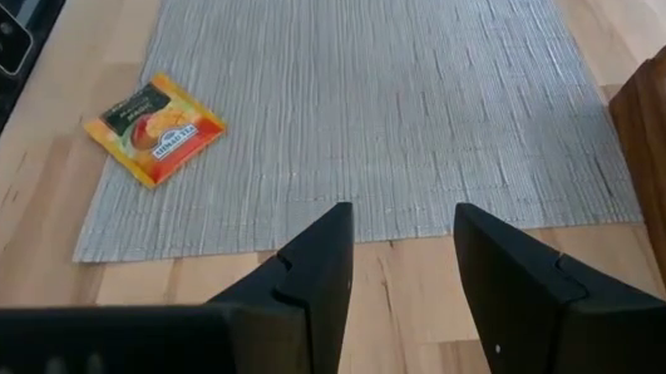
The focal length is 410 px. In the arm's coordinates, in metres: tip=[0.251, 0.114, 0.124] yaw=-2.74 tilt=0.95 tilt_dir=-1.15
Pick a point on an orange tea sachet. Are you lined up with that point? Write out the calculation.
Orange tea sachet: pixel (154, 129)
Spot straight below the gripper: (399, 322)
Gap right in the picture ≈ -0.166 m
Gap up in the picture ≈ 0.121 m
Picture right, in the arm's axes = (cos(yaw), sin(yaw)) = (cos(-2.74), sin(-2.74)) = (-0.920, -0.391)
Picture up, in the arm's axes = (-sin(yaw), cos(yaw)) = (0.391, -0.920)
Move = gap right × picture right + gap up × picture up = -0.166 × (-0.920, -0.391) + 0.121 × (0.391, -0.920) = (0.200, -0.046) m
New position = tip + move = (0.251, 0.114) + (0.200, -0.046) = (0.451, 0.068) m
Distance to move = √(0.200² + (-0.046)²) = 0.205 m
Lined up (within 0.02 m)? 0.205 ≥ 0.02, so no
